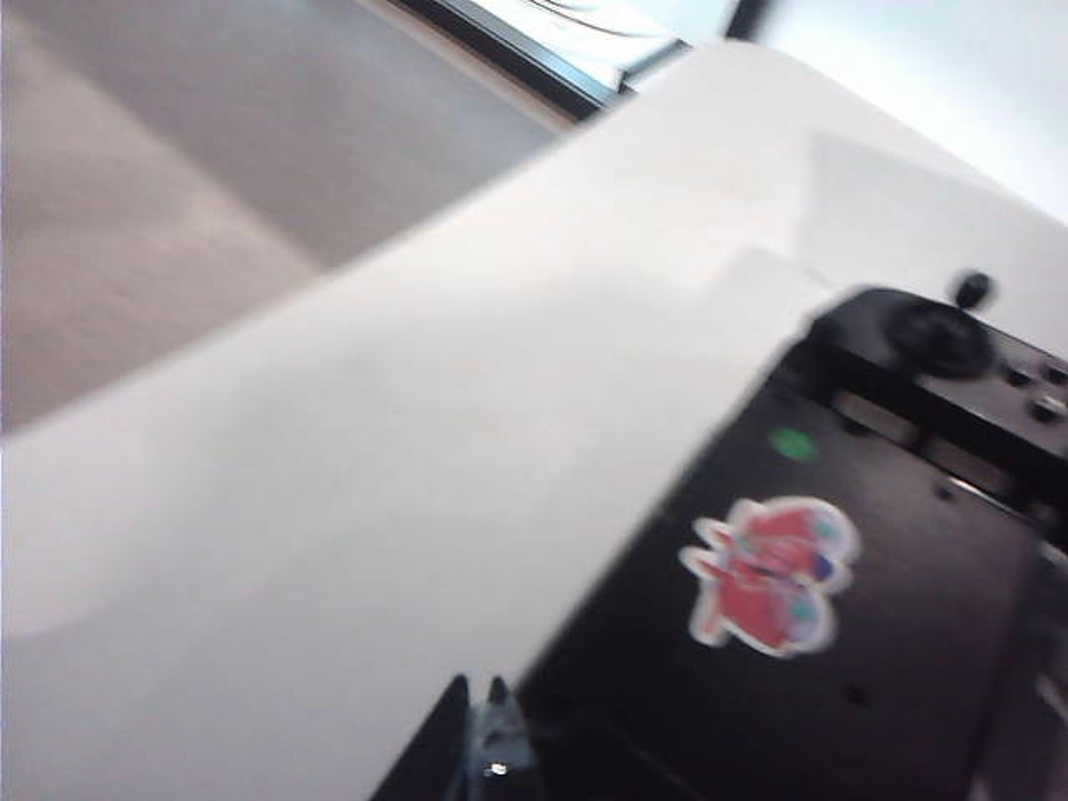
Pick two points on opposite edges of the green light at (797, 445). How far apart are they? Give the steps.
True span ≈ 1.3 cm
Edge pixels: (770, 438), (817, 450)
Apparent span = √((817 − 770)² + (450 − 438)²) = 49 px
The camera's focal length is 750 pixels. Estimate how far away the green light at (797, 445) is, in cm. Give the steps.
Depth = focal length × true span ÷ apparent span = 750 × 1.3 ÷ 49 = 19.9 cm
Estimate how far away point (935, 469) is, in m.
0.206
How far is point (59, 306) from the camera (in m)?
1.019
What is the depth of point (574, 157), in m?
0.312
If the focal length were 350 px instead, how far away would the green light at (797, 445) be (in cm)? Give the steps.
Depth = focal length × true span ÷ apparent span = 350 × 1.3 ÷ 49 = 9.3 cm
